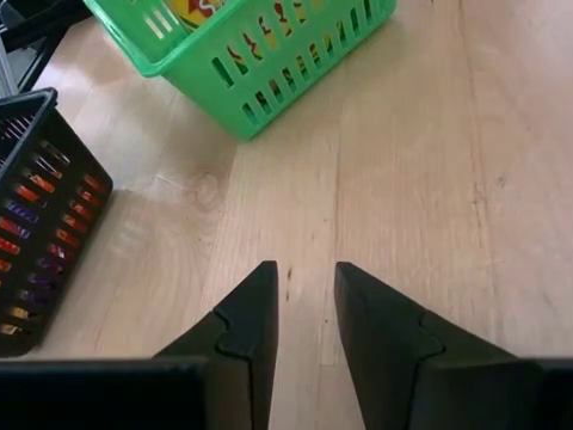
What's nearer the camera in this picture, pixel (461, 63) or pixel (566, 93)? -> pixel (566, 93)
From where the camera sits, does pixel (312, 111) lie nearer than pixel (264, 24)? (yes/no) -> no
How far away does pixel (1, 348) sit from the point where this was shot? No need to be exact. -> 14 cm
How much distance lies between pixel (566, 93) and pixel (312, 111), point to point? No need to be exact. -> 8 cm
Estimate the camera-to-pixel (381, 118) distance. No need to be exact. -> 14 cm
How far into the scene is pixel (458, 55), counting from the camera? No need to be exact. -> 14 cm
